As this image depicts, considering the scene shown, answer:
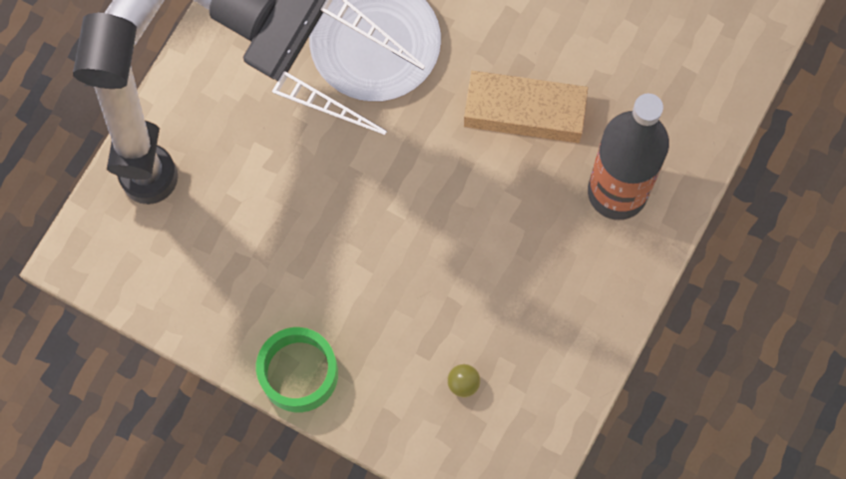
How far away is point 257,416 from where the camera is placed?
2.64m

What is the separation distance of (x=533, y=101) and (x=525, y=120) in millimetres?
27

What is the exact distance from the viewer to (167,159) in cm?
197.1

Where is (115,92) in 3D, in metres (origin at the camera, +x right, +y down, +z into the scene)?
(-0.315, -0.151, 1.647)

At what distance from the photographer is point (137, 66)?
9.202 feet

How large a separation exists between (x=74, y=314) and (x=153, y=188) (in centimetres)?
79.2

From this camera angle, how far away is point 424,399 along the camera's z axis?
6.312 ft

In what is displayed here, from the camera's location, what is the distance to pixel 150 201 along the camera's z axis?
6.481 feet

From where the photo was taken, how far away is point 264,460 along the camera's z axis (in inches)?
103.14

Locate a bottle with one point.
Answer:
[629, 160]

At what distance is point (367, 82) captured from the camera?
202.5cm

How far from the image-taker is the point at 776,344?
2663mm

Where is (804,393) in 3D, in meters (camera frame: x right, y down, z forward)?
(0.627, 0.253, 2.641)

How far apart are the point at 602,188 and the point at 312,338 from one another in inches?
15.16

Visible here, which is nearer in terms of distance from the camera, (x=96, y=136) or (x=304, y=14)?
(x=304, y=14)

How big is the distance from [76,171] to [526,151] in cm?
104.1

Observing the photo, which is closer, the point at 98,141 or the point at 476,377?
the point at 476,377

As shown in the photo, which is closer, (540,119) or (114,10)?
(114,10)

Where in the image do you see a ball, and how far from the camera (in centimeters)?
(463,380), 188.9 centimeters
